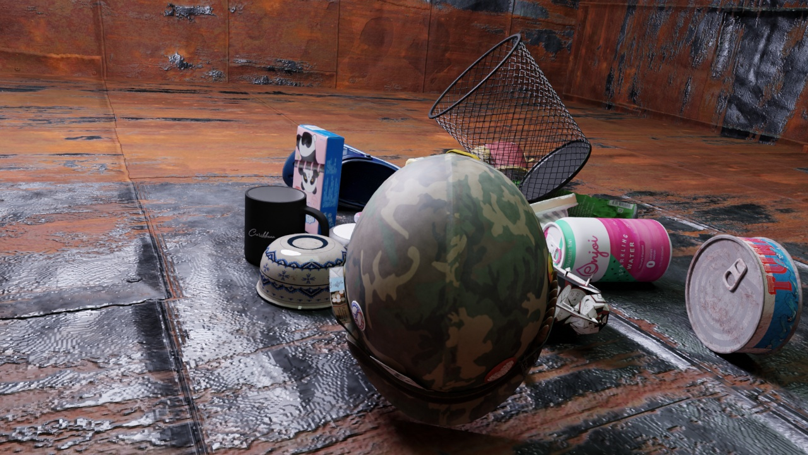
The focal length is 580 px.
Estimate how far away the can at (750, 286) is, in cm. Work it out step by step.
Edges: (745, 237), (745, 353)
Real span ≈ 12.8 cm
Span in the image = 353 - 237 = 116 px
Distance from the camera = focal length · real span / span in the image = 580 · 12.8 / 116 = 64.0 cm
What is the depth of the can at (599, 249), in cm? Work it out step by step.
Edges: (547, 246), (672, 250)
Real span ≈ 17.2 cm
Span in the image = √((672 - 547)² + (250 - 246)²) = 125 px
Distance from the camera = focal length · real span / span in the image = 580 · 17.2 / 125 = 79.8 cm
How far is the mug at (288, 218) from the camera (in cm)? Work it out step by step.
Edges: (244, 227), (329, 227)
Real span ≈ 11.1 cm
Span in the image = 329 - 244 = 85 px
Distance from the camera = focal length · real span / span in the image = 580 · 11.1 / 85 = 75.7 cm
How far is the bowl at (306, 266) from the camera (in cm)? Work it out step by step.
Edges: (260, 262), (344, 262)
Real span ≈ 10.0 cm
Span in the image = 344 - 260 = 84 px
Distance from the camera = focal length · real span / span in the image = 580 · 10.0 / 84 = 69.0 cm
